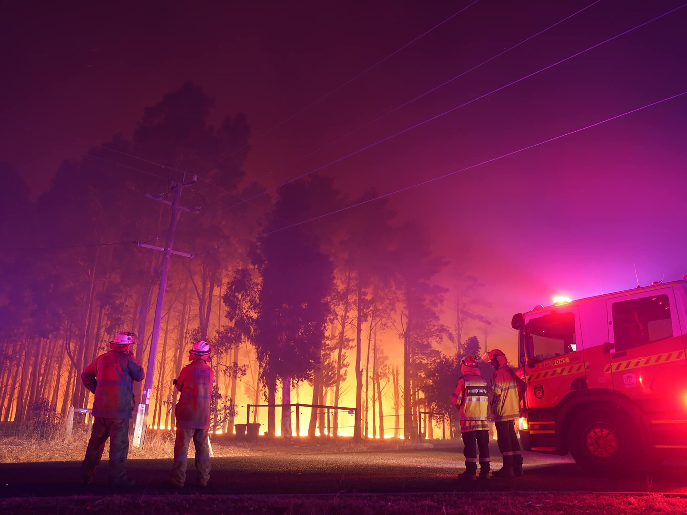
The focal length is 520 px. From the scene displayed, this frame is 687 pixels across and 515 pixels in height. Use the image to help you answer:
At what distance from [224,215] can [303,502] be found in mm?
37960

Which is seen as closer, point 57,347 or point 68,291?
point 68,291

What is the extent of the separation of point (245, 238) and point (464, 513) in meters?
40.0

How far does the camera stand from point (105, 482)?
702 cm

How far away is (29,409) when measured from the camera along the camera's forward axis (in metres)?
25.6

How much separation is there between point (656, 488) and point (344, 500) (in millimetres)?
4388

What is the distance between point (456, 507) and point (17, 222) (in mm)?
44771

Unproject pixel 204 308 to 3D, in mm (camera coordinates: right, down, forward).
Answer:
(-10514, 3900, 39224)

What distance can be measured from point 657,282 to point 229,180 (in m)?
32.1

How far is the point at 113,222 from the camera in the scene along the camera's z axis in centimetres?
3846

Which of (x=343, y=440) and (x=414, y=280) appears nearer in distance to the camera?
(x=343, y=440)

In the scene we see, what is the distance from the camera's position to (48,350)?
159 ft

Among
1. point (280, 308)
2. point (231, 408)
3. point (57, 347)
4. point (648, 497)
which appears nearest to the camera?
point (648, 497)

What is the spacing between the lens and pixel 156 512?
4622mm

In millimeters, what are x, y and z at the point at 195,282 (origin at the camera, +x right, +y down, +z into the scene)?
(-12925, 2202, 45285)

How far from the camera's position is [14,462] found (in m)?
10.6

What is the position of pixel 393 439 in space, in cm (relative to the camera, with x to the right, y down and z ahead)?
(324, 1185, 3362)

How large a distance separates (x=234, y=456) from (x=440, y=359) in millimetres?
22655

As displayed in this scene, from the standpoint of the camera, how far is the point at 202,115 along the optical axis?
3421 centimetres

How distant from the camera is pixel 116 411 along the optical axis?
6700 mm

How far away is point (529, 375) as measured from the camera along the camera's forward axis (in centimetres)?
958

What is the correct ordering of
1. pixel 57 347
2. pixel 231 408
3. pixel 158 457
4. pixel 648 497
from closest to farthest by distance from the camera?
pixel 648 497, pixel 158 457, pixel 231 408, pixel 57 347

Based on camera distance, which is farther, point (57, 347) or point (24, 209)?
point (57, 347)
